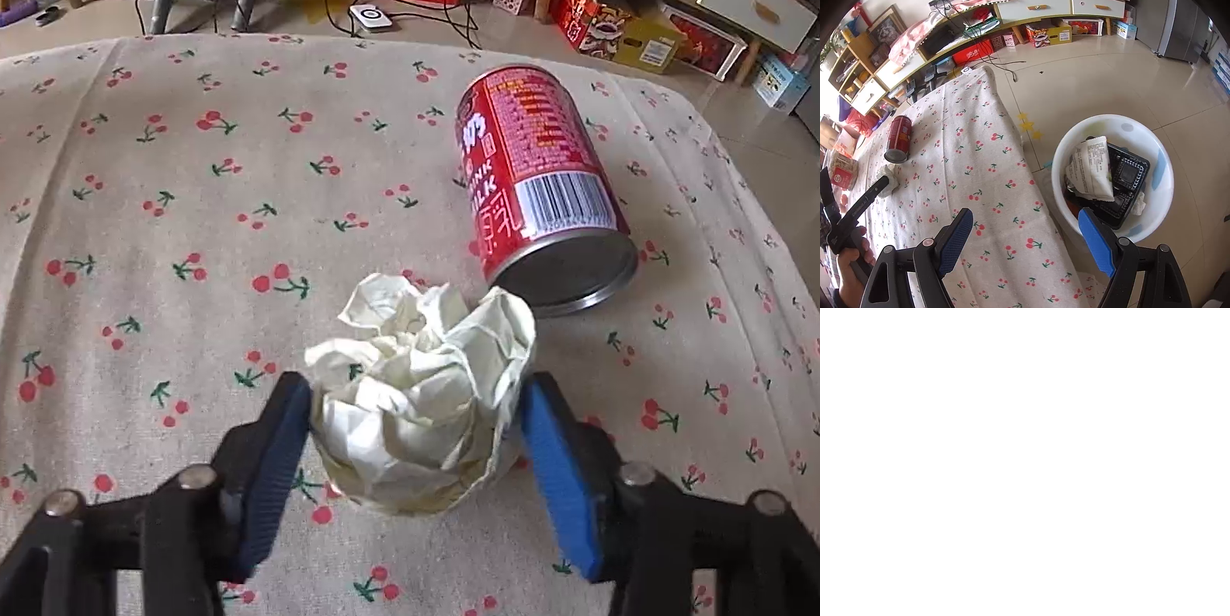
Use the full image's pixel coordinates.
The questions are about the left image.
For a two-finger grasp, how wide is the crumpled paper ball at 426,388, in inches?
1.9 inches

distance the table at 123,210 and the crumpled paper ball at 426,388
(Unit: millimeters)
132 millimeters

